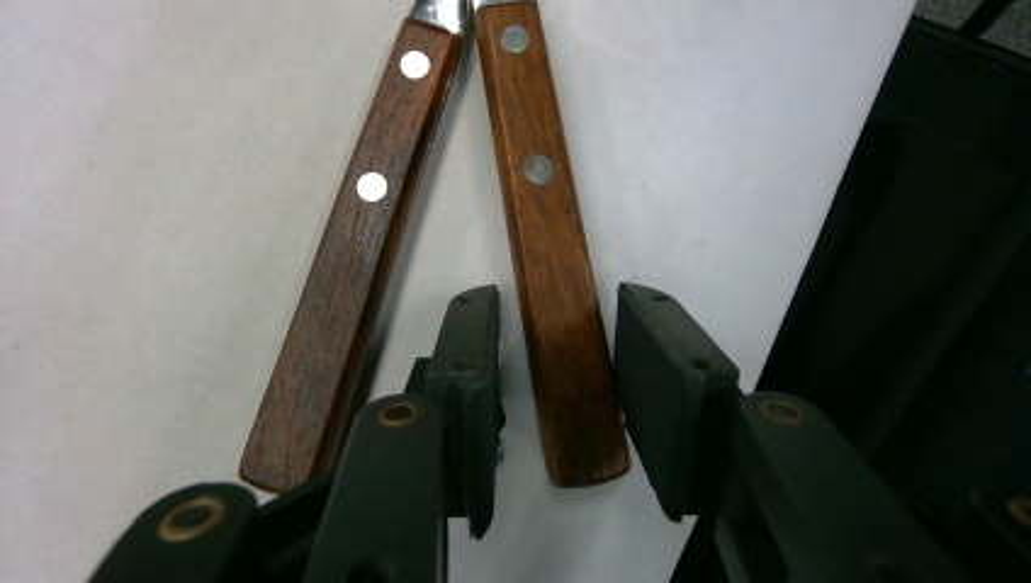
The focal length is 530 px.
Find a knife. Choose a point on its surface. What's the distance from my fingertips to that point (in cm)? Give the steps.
Where the fingertips would meet: at (560, 327), depth ~ 11.4 cm
Knife: at (310, 406), depth ~ 9.0 cm
Forward = object depth - fingertip depth = 9.0 - 11.4 = -2.4 cm
Right of the fingertips ~ -4.5 cm
Down from the fingertips ~ 1.2 cm
Distance = sqrt(forward**2 + right**2 + down**2) = sqrt((-2.4)**2 + (-4.5)**2 + 1.2**2) = 5.2 cm
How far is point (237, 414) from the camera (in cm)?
11.0
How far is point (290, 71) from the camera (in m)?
0.117
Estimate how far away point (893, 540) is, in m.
0.045
